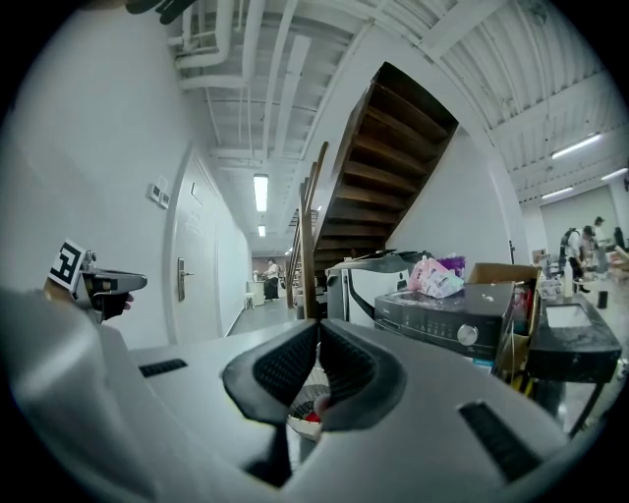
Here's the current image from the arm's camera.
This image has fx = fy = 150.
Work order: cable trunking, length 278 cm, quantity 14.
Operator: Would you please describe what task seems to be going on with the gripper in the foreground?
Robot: The gripper's dark jaws seem to be holding or closing around a small object, though the exact task isn't clear.
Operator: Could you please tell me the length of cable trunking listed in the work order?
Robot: The listed length of cable trunking is 278 cm.
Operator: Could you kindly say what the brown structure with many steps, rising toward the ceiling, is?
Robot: A wooden staircase
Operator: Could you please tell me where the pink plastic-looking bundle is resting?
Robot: On the black appliance
Operator: which is deeper point (388, 311) or the wooden staircase @ (378, 158)
Robot: wooden staircase @ (378, 158)
